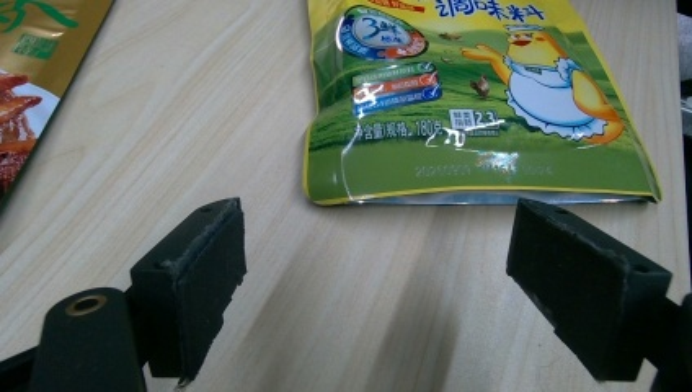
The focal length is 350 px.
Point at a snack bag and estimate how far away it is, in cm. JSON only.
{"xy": [472, 110], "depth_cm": 14.0}
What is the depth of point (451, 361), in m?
0.11
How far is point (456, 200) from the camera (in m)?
0.14
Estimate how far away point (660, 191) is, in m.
0.14
